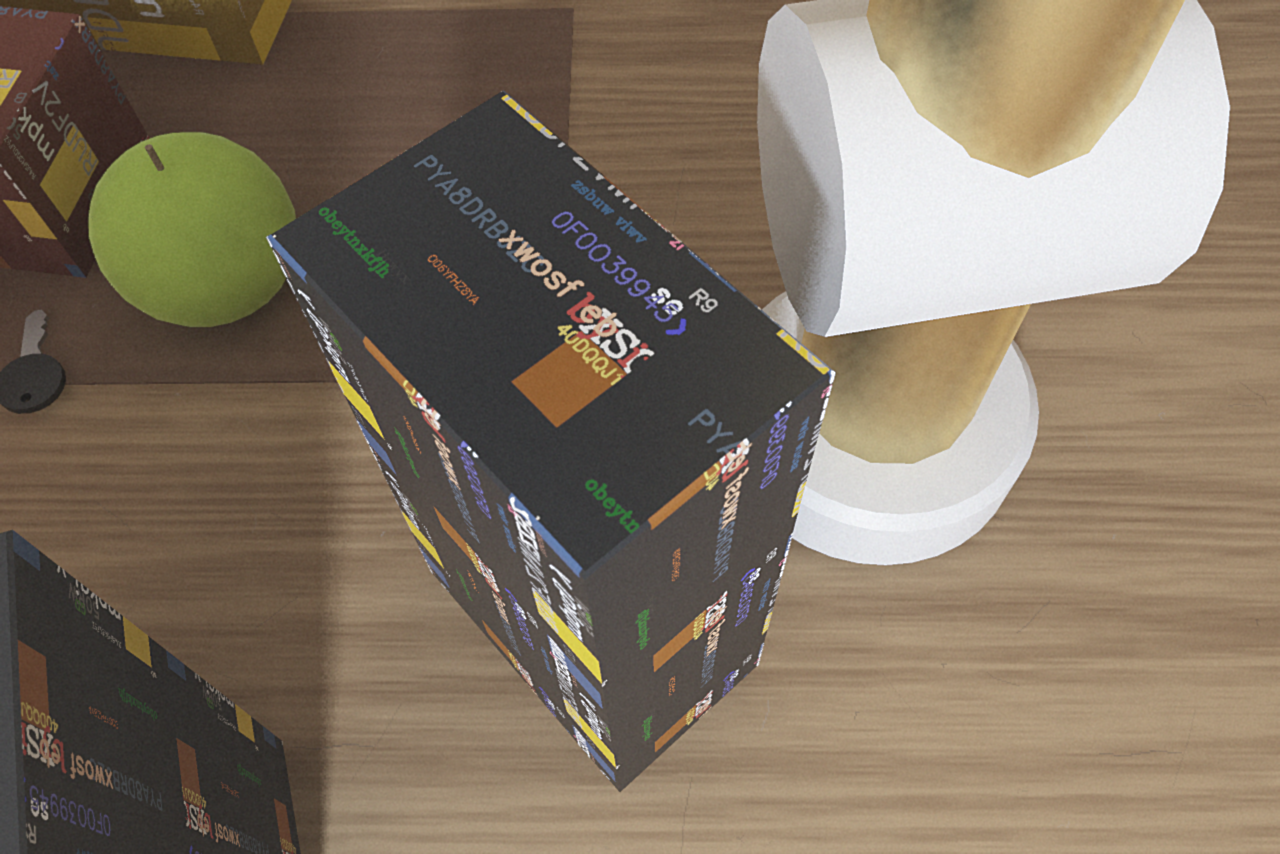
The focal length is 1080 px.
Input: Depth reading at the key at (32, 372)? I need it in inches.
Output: 15.8 inches
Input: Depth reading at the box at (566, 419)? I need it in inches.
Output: 7.4 inches
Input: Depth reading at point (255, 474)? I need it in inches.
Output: 15.1 inches
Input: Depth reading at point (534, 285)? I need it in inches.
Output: 8.0 inches
